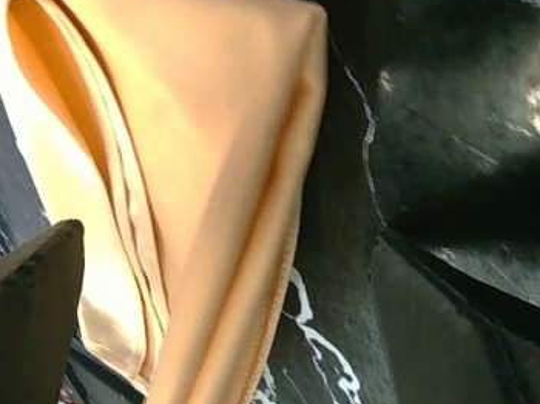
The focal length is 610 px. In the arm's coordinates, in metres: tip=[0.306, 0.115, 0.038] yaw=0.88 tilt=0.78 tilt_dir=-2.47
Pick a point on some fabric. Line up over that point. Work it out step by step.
Fabric: at (161, 79)
Going straight down, the gripper lands at: (228, 230)
Error right in the image: about -0.040 m
Error up in the image: about 0.019 m
Image right, in the arm's axes = (cos(yaw), sin(yaw)) = (cos(0.88), sin(0.88)) = (0.637, 0.771)
Image up, in the arm's axes = (-sin(yaw), cos(yaw)) = (-0.771, 0.637)
Move = error right * image right + error up * image up = -0.040 * (0.637, 0.771) + 0.019 * (-0.771, 0.637) = (-0.040, -0.019) m
New position = tip + move = (0.306, 0.115) + (-0.040, -0.019) = (0.266, 0.096) m
Distance to move = sqrt((-0.040)^2 + (-0.019)^2) = 0.044 m
Lined up before moving (within 0.02 m)? 0.044 >= 0.02, so no
